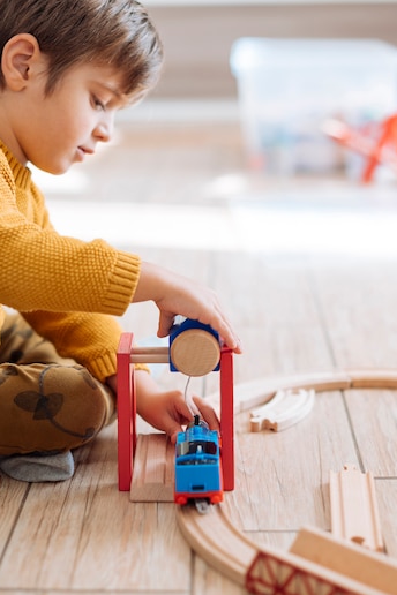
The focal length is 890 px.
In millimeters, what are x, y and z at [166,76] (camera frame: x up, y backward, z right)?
(768, -3114, -110)

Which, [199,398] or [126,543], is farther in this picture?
[199,398]

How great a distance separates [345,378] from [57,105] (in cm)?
50

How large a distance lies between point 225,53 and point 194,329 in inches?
93.3

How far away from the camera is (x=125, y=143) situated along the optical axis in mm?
2918

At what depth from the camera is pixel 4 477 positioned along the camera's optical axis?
3.10ft

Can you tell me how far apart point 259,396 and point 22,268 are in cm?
40

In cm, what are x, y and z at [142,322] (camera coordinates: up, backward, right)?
(-4, -139, -9)

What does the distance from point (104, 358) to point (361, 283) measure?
674 mm

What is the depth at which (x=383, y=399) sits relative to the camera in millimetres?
1117

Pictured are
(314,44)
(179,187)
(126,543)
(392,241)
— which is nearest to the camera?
(126,543)

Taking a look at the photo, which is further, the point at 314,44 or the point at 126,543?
the point at 314,44

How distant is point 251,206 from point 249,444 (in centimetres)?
116

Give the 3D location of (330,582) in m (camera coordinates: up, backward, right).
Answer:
(-0.21, -0.67, 0.10)

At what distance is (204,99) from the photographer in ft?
10.6

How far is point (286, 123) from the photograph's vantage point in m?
2.47

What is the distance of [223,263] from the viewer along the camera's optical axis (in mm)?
1698

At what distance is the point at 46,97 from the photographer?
0.96 m

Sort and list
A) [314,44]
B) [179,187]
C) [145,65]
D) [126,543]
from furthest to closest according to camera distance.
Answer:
[314,44]
[179,187]
[145,65]
[126,543]

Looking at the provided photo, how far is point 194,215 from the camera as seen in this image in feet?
6.66

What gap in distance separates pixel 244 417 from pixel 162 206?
1.09 meters

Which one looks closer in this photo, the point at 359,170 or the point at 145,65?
the point at 145,65

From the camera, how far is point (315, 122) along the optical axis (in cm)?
247
